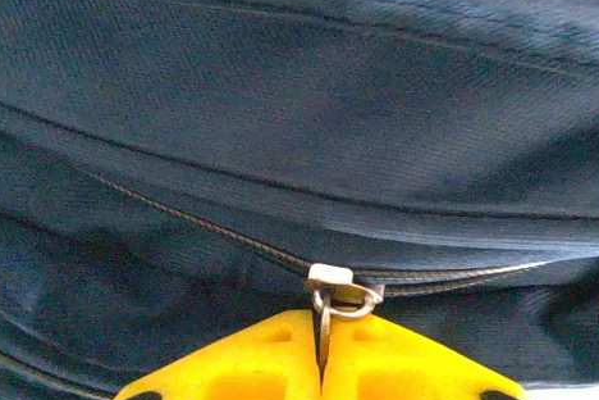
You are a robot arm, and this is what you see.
Pointing the TCP at the bag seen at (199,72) means moving it in the image up.
The approach depth from the fingertips to the bag is about 0.013 m.
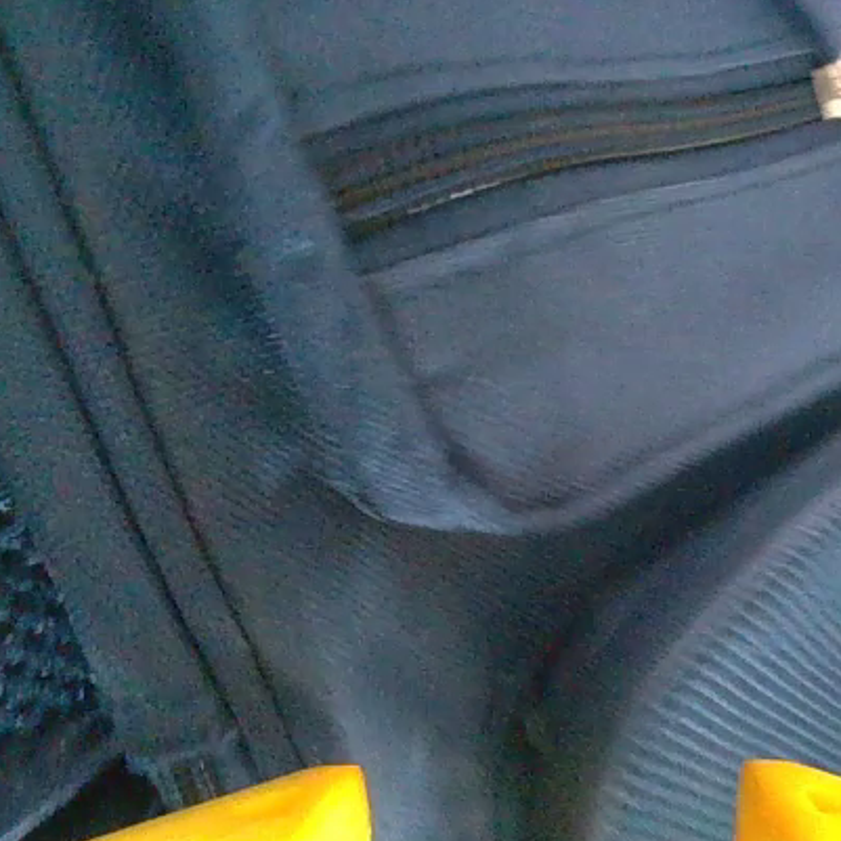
Pointing the TCP at the black zipper means moving it in the image up.
The approach depth from the fingertips to the black zipper is about 0.018 m.
